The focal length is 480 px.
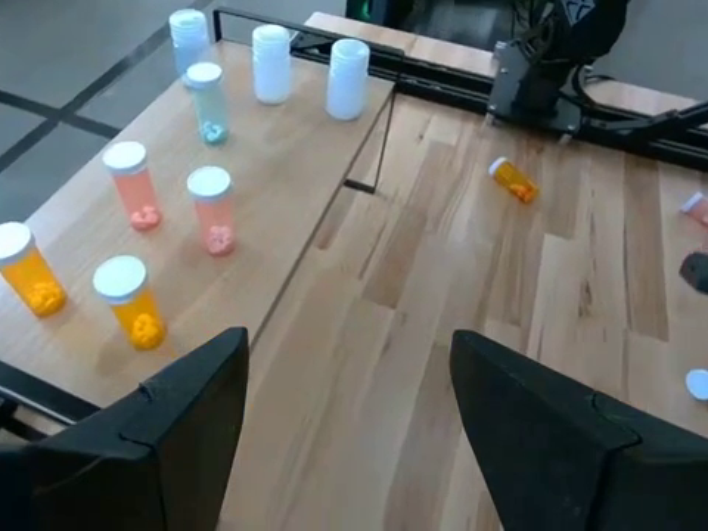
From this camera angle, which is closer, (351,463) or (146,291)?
(146,291)

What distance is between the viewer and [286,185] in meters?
0.380

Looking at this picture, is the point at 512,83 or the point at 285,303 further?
the point at 512,83

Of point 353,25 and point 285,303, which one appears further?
point 353,25

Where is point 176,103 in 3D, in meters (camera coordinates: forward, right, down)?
(0.430, -0.165, -0.150)

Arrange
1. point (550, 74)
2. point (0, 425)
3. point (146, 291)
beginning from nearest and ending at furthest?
point (146, 291) → point (0, 425) → point (550, 74)

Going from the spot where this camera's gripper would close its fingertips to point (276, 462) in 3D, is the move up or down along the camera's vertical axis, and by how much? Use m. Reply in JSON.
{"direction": "down", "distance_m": 0.144}

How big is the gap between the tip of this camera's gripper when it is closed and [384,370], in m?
0.351

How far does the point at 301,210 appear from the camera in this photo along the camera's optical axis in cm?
36.5

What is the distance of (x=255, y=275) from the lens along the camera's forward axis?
324 mm

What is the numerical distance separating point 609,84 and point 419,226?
16.84 inches

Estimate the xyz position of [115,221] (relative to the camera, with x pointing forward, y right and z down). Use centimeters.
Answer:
(33.9, -17.6, -3.2)

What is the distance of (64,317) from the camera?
288mm

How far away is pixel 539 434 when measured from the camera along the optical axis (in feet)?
0.250

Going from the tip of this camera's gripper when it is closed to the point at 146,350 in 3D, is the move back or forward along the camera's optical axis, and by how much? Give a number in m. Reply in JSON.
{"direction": "forward", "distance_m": 0.171}

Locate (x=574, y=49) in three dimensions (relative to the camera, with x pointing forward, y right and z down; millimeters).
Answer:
(613, 271, -268)

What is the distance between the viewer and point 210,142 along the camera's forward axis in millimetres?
399

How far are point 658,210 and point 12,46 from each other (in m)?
2.834

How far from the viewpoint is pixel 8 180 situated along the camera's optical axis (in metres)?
1.706

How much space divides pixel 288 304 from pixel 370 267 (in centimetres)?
10.1

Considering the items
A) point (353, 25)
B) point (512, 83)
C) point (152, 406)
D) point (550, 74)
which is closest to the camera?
point (152, 406)

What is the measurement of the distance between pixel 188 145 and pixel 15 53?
2.551 meters

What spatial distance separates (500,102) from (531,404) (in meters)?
0.689

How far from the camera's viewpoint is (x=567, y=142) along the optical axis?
0.691 m

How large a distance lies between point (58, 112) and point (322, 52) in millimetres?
1761

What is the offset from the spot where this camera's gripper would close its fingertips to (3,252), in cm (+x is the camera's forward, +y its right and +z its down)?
(13.0, -18.9, -2.7)

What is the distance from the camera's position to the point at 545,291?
526mm
